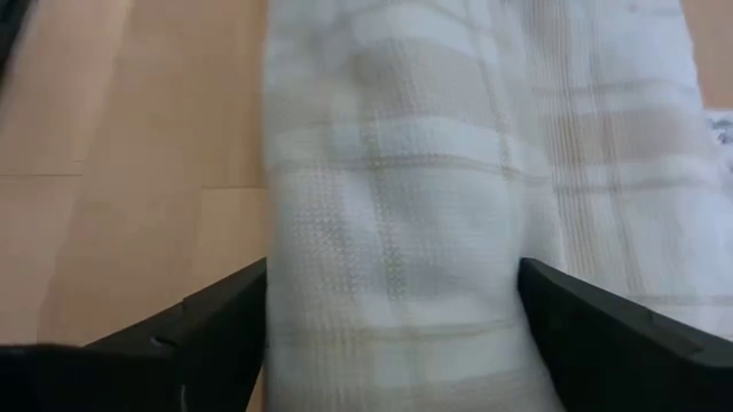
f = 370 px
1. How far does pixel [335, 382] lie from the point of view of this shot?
approximately 8.5 cm
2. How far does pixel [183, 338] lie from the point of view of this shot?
approximately 6.1 cm
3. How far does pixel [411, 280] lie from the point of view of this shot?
approximately 9.3 cm
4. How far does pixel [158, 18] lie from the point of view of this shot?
approximately 16.5 cm
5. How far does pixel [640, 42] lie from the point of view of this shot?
approximately 14.7 cm
